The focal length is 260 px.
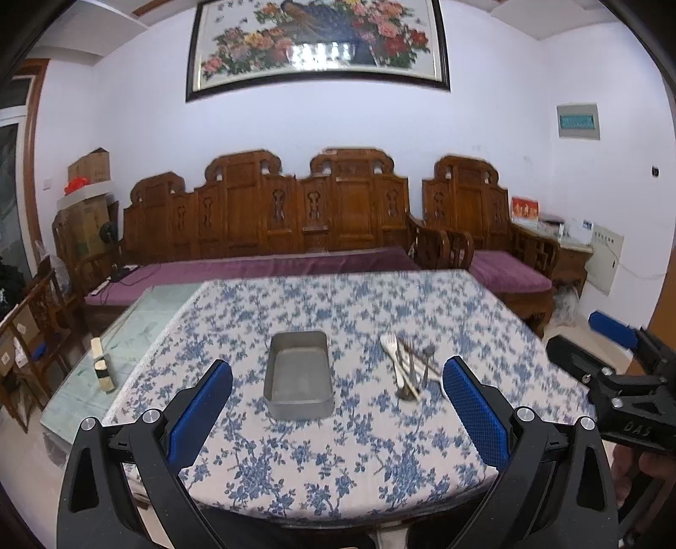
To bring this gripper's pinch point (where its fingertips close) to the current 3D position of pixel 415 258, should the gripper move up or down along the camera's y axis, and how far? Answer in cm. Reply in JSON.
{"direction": "up", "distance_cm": 19.9}

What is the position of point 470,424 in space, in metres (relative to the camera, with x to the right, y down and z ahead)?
(0.053, 0.055, 0.084)

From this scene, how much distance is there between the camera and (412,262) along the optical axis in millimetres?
1394

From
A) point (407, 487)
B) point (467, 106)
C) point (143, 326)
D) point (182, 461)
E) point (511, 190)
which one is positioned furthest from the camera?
point (511, 190)

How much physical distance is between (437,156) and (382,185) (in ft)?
1.479

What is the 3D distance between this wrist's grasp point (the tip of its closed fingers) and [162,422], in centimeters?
9.0

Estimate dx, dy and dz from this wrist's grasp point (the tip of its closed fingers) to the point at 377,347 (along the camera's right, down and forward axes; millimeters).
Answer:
(93, 108, 469)

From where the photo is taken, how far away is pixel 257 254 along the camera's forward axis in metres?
1.572

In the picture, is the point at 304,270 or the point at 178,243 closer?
the point at 304,270

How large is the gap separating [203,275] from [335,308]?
0.925 m

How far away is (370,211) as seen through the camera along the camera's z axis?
1555 millimetres

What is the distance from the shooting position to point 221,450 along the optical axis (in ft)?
1.126

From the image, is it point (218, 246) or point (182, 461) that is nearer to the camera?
point (182, 461)

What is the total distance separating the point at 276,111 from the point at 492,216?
1620 millimetres

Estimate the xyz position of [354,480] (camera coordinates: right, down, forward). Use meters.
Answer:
(0.025, 0.288, 0.309)

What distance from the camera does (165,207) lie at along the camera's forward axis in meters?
1.479

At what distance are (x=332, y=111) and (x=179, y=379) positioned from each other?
161.0 cm

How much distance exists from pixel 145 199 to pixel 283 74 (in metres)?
1.306

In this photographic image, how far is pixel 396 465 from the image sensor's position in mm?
328

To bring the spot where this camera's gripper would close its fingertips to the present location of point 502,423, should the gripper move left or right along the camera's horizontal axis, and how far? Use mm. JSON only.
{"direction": "right", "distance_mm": 55}

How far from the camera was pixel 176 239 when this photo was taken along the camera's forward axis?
152.9 centimetres

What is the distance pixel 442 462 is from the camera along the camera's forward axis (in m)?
0.321

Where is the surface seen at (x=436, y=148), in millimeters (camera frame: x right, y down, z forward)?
(654, -926, 1460)

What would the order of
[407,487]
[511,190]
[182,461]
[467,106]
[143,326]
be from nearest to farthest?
1. [182,461]
2. [407,487]
3. [143,326]
4. [467,106]
5. [511,190]

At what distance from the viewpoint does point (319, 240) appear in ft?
5.166

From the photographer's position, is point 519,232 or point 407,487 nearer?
point 407,487

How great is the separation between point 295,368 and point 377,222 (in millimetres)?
1230
